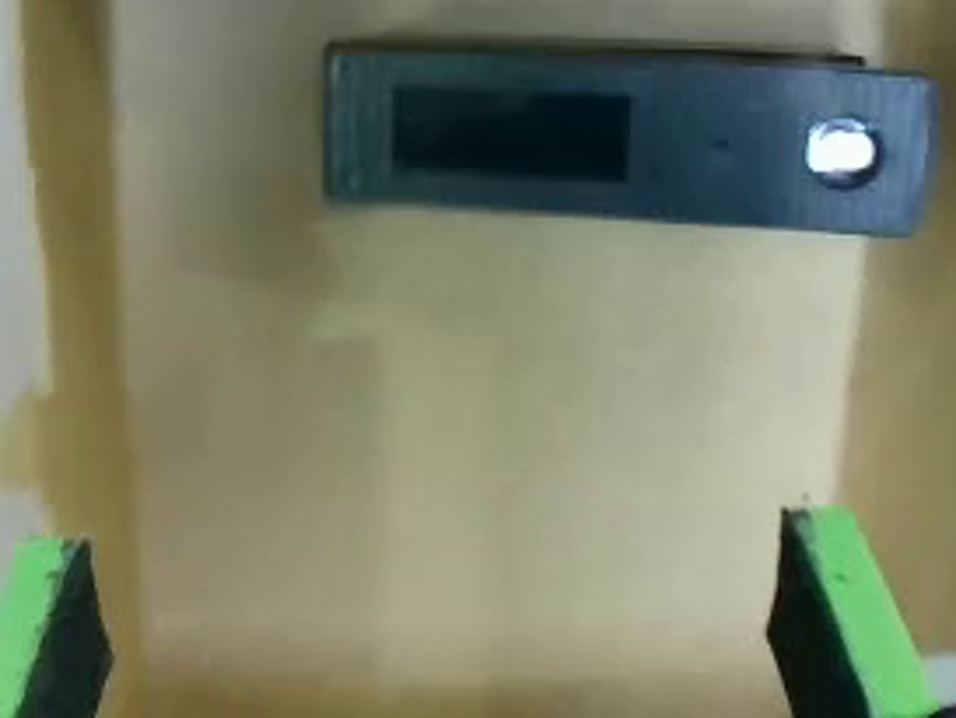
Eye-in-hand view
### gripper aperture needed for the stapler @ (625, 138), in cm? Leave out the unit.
3.5

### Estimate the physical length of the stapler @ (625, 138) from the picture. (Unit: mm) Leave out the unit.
129

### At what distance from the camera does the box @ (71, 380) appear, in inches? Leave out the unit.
9.5

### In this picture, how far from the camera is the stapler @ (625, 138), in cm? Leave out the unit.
25.5

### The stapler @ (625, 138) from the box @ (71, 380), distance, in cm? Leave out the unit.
12.1

